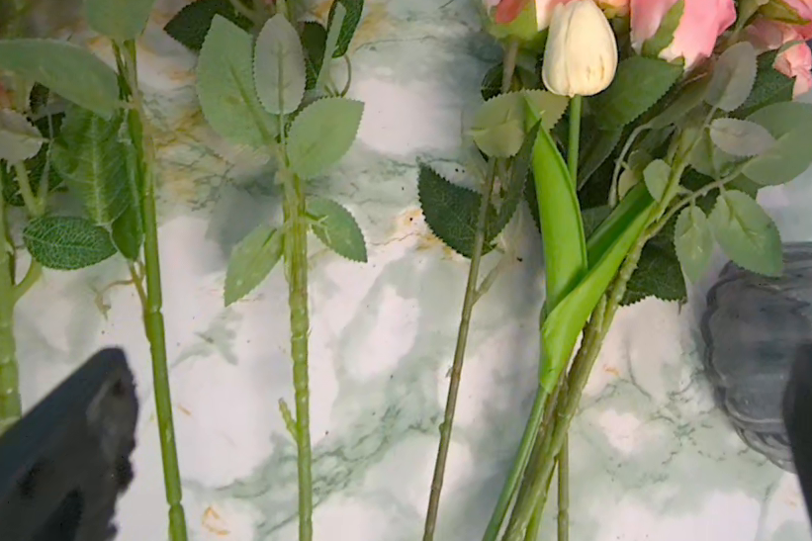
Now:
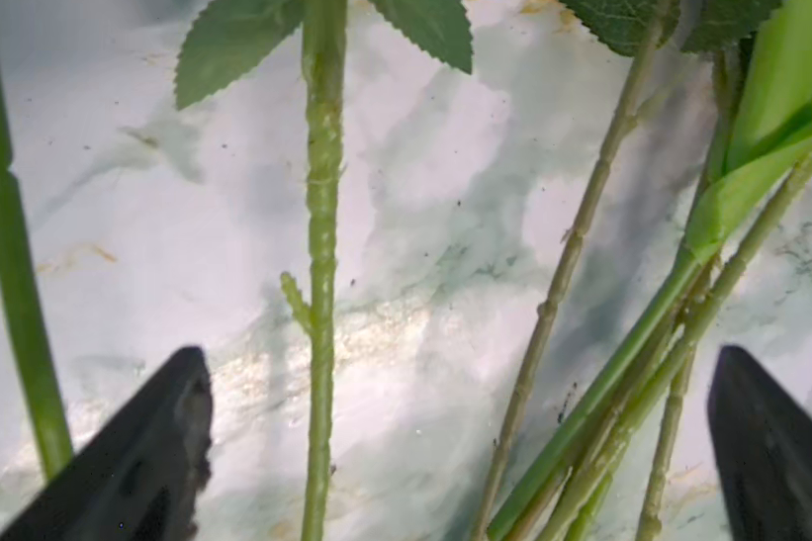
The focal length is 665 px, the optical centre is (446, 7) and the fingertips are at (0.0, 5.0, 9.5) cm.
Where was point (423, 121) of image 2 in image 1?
[363, 322]
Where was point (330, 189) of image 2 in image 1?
[303, 345]
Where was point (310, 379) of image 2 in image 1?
[298, 497]
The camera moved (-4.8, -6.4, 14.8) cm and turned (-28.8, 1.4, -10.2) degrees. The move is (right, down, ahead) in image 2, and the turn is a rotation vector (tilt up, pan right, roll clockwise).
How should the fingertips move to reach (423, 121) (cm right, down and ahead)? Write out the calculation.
Same point in image 1: (363, 322)
Lens distortion: small, but non-square pixels can throw off triangulation
Estimated depth ≈ 17.5 cm
Right of the camera ≈ -0.6 cm
Down from the camera ≈ 2.8 cm
Offset = (right, down, depth) − fingertips = (-0.6, 2.8, 17.5) − (0.0, 5.0, 9.5) = (-0.6, -2.2, 8.0) cm
Would closing now pinch that exact spot? no
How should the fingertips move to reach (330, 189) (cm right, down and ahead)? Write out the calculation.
Same point in image 1: (303, 345)
Lens distortion: small, but non-square pixels can throw off triangulation
Estimated depth ≈ 14.1 cm
Right of the camera ≈ -2.5 cm
Down from the camera ≈ 3.6 cm
Offset = (right, down, depth) − fingertips = (-2.5, 3.6, 14.1) − (0.0, 5.0, 9.5) = (-2.5, -1.4, 4.6) cm
Would closing now pinch that exact spot? no
